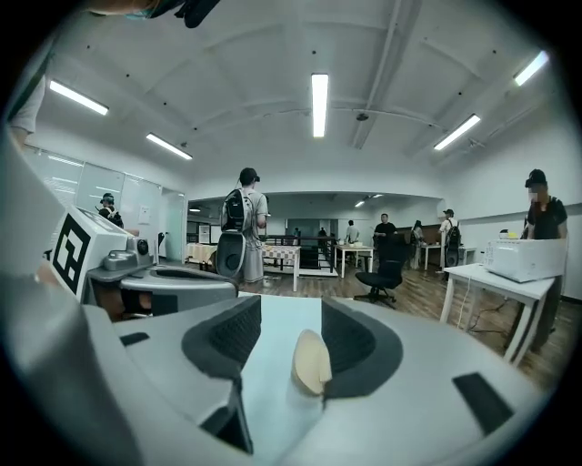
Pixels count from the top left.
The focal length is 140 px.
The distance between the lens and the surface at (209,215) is 5.30 m.
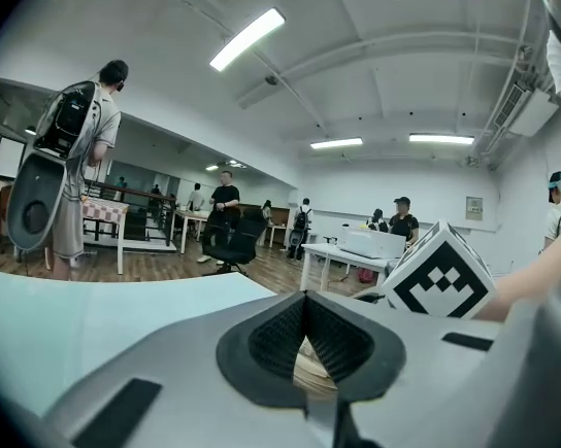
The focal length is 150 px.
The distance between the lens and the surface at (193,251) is 3.05 m.
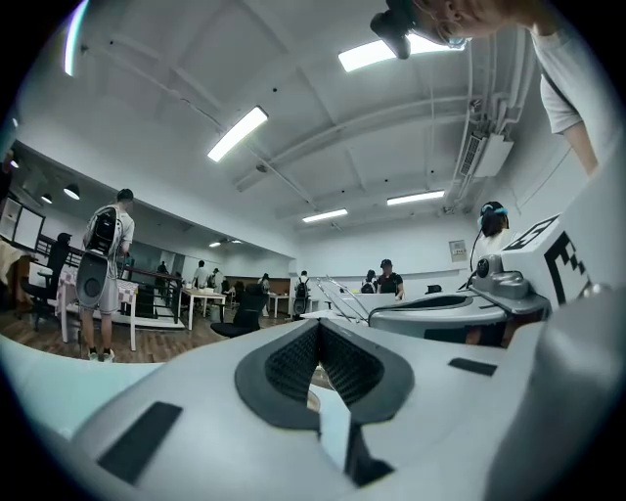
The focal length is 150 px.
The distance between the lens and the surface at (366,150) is 2.37 m.
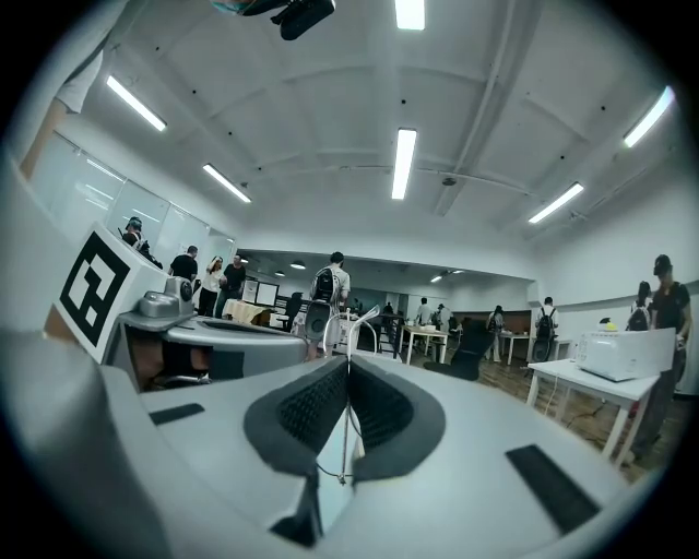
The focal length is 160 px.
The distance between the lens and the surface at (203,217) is 3.02 m.
